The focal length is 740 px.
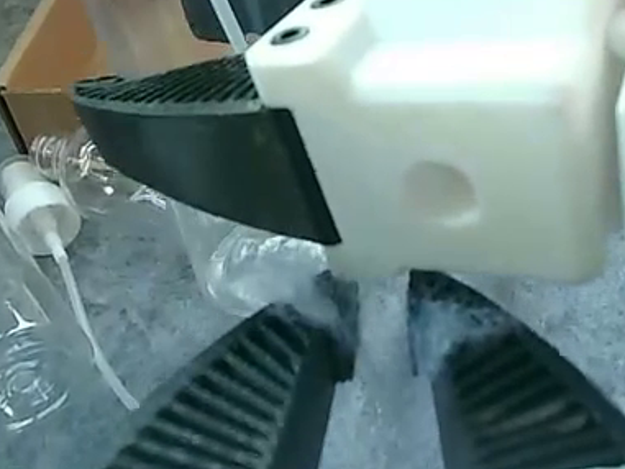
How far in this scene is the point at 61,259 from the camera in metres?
0.28

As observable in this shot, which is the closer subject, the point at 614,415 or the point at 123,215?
the point at 614,415

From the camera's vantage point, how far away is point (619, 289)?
24.7 centimetres

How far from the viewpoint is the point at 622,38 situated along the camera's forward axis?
0.08m

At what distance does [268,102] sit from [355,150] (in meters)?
0.01

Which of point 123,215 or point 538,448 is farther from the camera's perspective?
point 123,215

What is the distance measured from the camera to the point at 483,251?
0.10 metres

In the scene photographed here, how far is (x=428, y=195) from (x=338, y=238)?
0.063 feet

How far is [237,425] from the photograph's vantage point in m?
0.10

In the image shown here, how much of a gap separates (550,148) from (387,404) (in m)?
0.16

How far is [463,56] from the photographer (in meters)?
0.09

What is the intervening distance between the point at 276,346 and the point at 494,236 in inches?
1.45

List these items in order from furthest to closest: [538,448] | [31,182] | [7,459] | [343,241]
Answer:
[31,182] → [7,459] → [343,241] → [538,448]

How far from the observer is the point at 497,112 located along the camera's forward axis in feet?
0.27

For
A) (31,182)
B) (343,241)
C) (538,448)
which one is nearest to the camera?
(538,448)

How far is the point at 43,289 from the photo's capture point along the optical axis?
27.9 centimetres

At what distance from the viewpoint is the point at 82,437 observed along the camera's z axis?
9.26 inches

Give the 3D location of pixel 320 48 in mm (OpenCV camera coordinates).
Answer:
(1, -23, 91)

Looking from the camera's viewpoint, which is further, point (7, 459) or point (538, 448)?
point (7, 459)

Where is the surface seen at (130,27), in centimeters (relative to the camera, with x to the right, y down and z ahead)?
(-3.4, -3.8, 13.8)

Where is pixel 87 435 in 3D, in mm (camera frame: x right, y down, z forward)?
(-67, 60, 235)

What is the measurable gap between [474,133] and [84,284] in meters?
0.22

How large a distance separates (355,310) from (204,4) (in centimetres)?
6.4
